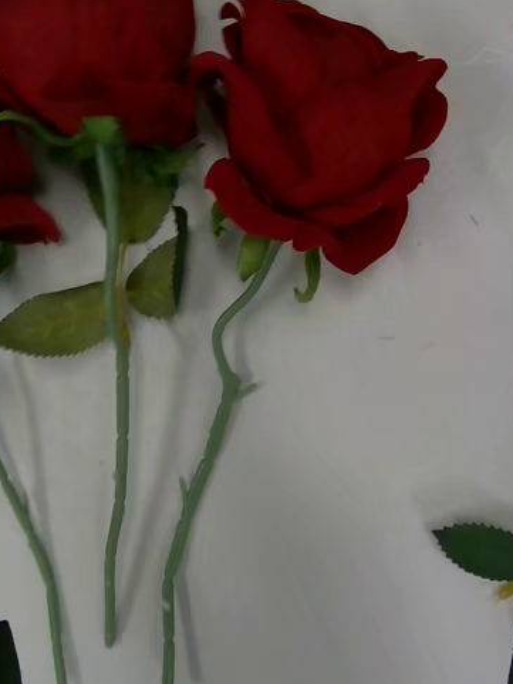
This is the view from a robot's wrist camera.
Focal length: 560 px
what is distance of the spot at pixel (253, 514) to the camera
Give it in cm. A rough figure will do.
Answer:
26 centimeters
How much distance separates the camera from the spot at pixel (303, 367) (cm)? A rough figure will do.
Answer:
24 centimeters
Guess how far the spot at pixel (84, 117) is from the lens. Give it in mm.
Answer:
194 millimeters
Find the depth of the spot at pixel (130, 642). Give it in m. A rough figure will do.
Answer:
0.29 meters
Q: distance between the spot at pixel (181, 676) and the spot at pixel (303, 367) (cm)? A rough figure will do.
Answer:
18 centimeters
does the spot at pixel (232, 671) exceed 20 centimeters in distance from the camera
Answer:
yes
